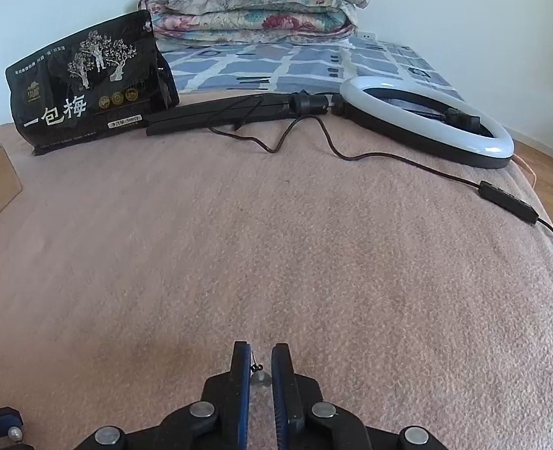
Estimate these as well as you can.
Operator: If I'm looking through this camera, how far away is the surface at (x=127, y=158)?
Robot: 0.29 m.
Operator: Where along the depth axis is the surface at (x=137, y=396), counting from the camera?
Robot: 0.12 m.
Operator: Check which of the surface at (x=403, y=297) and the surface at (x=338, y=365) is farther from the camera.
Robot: The surface at (x=403, y=297).
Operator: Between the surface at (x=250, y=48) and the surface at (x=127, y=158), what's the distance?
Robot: 0.69 m.
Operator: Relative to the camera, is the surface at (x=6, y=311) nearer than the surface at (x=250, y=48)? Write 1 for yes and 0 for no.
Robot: 1
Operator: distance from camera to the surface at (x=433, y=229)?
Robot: 0.21 m.
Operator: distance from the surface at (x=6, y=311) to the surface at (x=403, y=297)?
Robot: 0.27 m.
